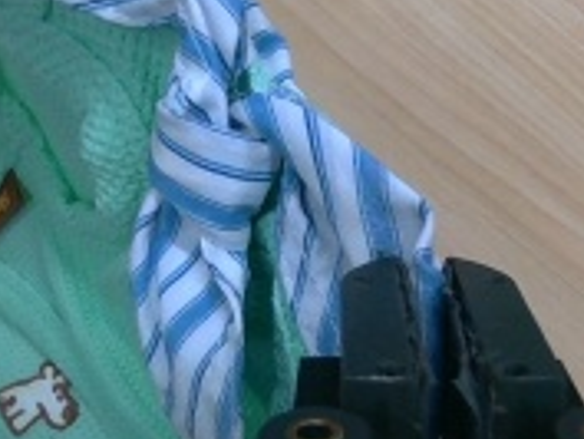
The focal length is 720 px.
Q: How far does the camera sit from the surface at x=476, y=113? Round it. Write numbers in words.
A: Thirty centimetres
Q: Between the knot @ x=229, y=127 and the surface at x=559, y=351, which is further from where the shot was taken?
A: The surface at x=559, y=351
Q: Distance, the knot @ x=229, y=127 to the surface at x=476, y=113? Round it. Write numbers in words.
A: Twenty-two centimetres
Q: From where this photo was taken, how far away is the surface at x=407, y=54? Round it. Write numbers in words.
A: Thirty-one centimetres
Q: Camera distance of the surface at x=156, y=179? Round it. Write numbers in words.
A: Ten centimetres
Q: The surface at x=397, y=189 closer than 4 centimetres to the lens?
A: No
